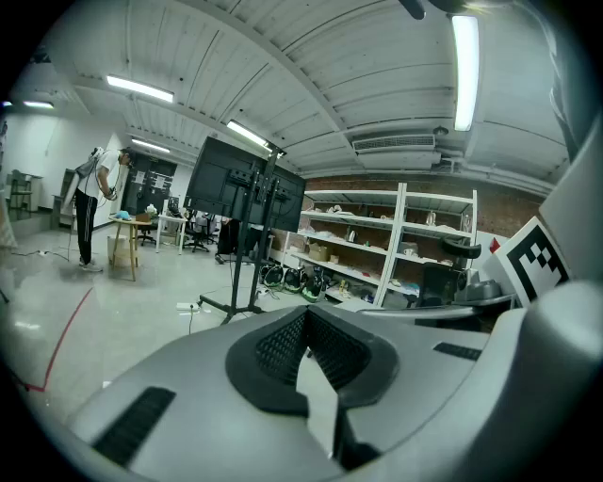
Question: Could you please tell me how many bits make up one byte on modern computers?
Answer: Eight bits

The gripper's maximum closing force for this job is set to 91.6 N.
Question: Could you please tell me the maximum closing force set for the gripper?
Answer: The maximum closing force is set to 91.6 N.

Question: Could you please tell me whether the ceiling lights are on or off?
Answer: Switched on

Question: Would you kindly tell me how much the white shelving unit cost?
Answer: I'm afraid the photo can't show what the shelving unit cost.

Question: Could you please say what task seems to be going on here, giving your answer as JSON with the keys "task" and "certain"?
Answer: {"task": "unclear; a person stands by a small wooden table while the gripper holds no obvious object", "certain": false}

Question: camera distance: point (362, 111) less than point (220, 165)?
Answer: no

Question: What's the camera's distance to the spot @ (240, 189) (feet)? Leave out the unit.
Answer: 4.1

